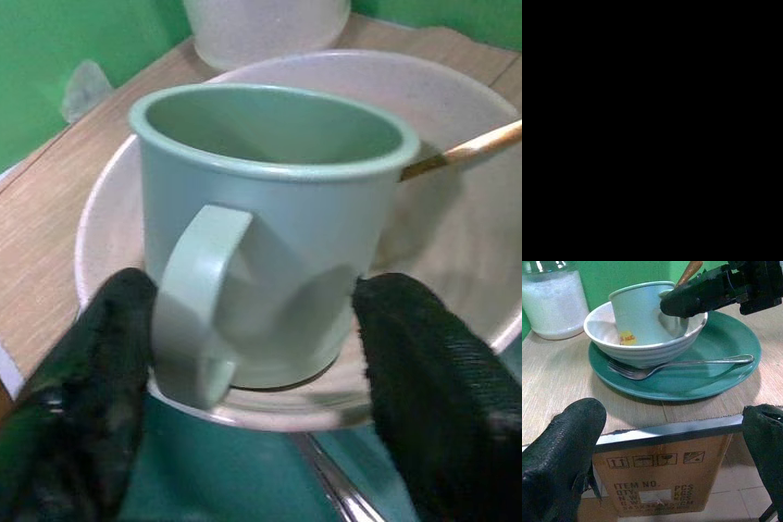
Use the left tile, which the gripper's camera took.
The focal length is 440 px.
The depth of the pale green mug seen at [270, 219] is 4.1 inches.
As the crow flies, the pale green mug seen at [270, 219] to the spot at pixel [41, 320] is 6.7 inches.
The wooden-handled utensil seen at [490, 138] appears at a camera distance of 5.5 inches.
Relative to the camera, the spot at pixel [231, 449] sits at a depth of 6.3 inches.
Measured from the camera, the spot at pixel [61, 202] is 10.5 inches away.
